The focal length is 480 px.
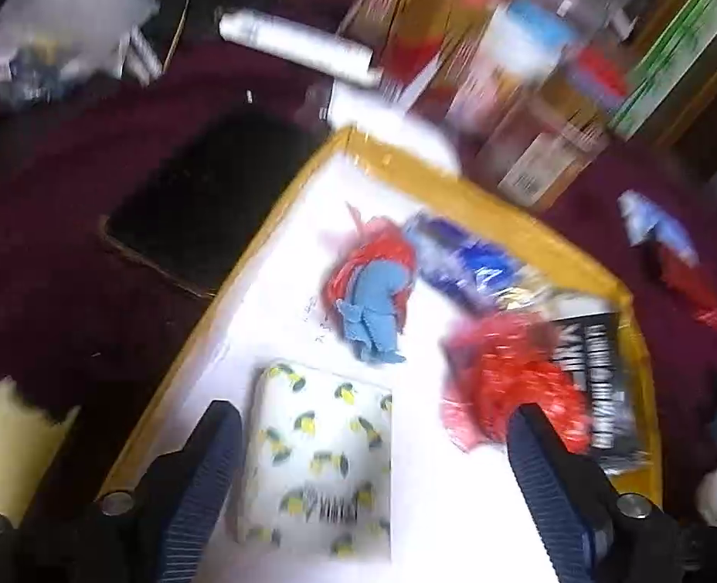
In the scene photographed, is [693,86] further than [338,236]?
Yes

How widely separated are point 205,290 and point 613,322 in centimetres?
21.3

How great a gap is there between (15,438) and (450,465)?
178 mm

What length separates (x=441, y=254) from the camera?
9.79 inches

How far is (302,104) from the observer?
320mm

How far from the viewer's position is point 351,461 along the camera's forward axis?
0.537 feet

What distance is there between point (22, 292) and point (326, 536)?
0.501ft

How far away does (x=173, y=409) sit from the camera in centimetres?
15.3

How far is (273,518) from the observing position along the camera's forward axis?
14.1 cm

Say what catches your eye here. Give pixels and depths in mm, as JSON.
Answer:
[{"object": "black packet", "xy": [606, 376], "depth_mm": 222}, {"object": "dark flat slab", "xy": [203, 199], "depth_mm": 231}, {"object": "yellow-rimmed white tray", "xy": [242, 276], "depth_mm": 181}, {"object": "red crinkly bag", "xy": [506, 384], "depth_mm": 211}, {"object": "lemon-print tissue pack", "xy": [319, 469], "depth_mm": 157}]

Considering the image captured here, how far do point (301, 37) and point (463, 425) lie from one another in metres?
0.32

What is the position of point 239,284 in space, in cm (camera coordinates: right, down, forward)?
(-4.5, -0.2, 17.9)

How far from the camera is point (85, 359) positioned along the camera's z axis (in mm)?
163

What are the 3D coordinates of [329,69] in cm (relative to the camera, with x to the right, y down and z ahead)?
(-2.4, -17.8, 35.4)

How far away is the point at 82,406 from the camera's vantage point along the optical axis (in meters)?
0.15

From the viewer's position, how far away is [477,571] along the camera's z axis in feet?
0.58

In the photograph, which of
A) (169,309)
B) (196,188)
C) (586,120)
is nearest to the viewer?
(169,309)

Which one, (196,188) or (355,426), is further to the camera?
(196,188)
